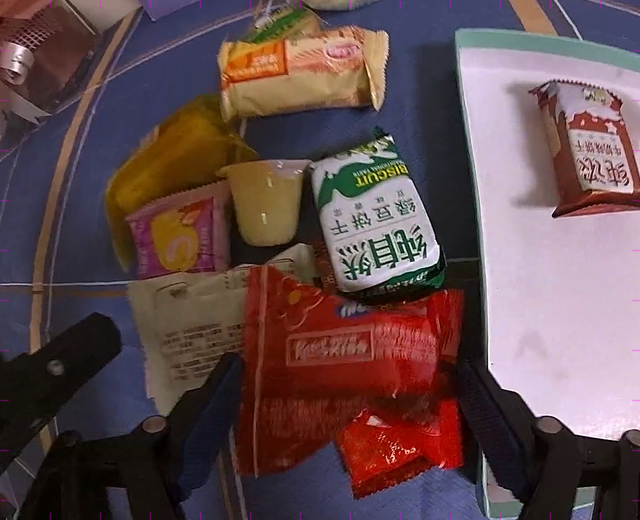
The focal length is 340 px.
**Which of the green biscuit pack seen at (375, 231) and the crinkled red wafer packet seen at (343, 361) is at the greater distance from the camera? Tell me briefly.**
Looks like the green biscuit pack.

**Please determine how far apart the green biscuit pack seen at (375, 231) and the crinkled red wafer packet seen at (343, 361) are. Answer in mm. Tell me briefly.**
Just about 53 millimeters.

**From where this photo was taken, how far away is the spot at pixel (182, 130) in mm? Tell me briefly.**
Looks like 159 millimeters.

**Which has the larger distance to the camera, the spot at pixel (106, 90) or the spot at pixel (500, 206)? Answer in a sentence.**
The spot at pixel (106, 90) is further.

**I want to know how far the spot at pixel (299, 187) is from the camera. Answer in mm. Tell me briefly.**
About 150 millimeters.

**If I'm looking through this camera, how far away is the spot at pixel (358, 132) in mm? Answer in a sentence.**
I'd estimate 173 millimeters.

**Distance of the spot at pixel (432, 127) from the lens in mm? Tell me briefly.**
Roughly 162 millimeters.

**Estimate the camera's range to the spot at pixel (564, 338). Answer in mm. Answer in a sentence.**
I'd estimate 120 millimeters.

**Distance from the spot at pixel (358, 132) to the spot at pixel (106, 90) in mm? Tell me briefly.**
About 292 millimeters apart.

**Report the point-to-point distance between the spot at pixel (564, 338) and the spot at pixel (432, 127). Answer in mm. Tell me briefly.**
approx 126 millimeters

